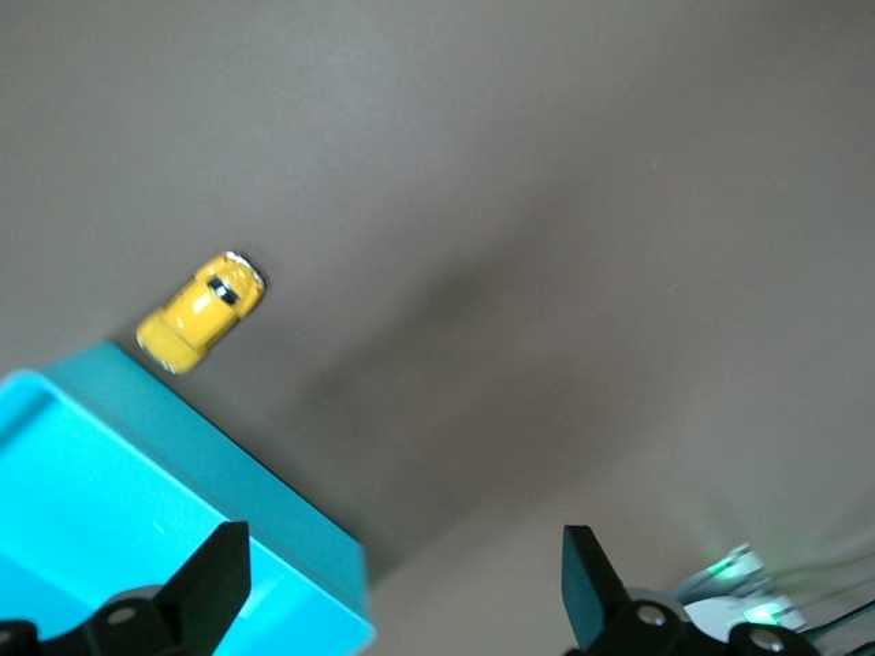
The car at <200, 312> is roughly 45 millimeters across.
Based on the photo, the length of the car at <200, 312> is estimated at 105 millimeters.
